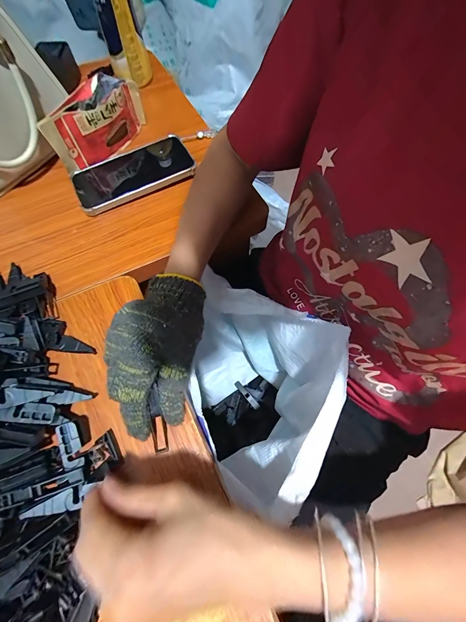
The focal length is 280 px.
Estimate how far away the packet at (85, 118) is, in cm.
40.0
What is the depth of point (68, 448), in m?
0.233
